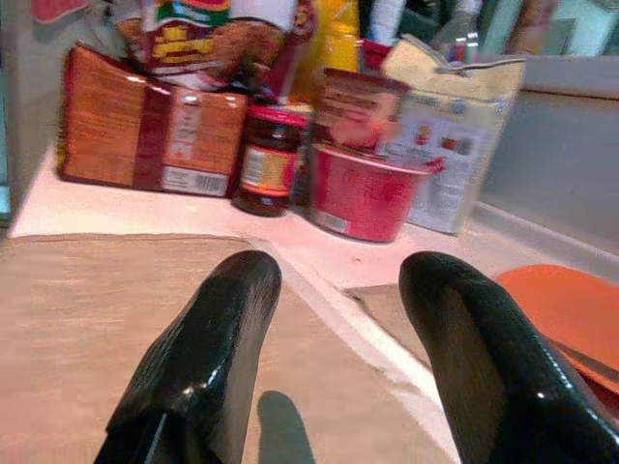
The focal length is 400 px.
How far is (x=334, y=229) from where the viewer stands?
1.347 ft

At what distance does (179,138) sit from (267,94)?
0.105 meters

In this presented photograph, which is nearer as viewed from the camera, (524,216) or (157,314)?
(157,314)

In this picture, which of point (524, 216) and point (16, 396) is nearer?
point (16, 396)

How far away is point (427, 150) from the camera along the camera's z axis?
1.585 ft

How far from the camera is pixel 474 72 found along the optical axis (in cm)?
47.8

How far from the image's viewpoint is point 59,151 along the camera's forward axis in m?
0.362

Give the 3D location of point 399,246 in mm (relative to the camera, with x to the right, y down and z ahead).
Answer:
(94, 17, 429)

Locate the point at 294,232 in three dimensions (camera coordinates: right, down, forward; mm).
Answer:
(-19, 1, 394)

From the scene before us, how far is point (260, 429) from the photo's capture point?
152 millimetres

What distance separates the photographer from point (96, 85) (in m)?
0.347

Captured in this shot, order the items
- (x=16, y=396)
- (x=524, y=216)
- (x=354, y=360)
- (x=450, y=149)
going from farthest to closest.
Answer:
(x=524, y=216)
(x=450, y=149)
(x=354, y=360)
(x=16, y=396)

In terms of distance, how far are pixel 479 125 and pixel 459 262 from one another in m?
0.411

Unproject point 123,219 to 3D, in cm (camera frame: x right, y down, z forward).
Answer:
(-15.1, -0.9, 31.2)

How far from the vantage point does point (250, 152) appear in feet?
1.314

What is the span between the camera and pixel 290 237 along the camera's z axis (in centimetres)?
37.5

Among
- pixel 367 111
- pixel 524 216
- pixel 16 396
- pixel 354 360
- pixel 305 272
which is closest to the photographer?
pixel 16 396

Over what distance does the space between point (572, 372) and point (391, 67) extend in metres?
0.471

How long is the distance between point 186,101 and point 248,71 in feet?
0.235

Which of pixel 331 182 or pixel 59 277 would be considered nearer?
pixel 59 277

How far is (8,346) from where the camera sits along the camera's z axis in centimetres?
15.7

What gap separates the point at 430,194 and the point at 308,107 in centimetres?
18.9

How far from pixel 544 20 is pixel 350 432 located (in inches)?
28.75
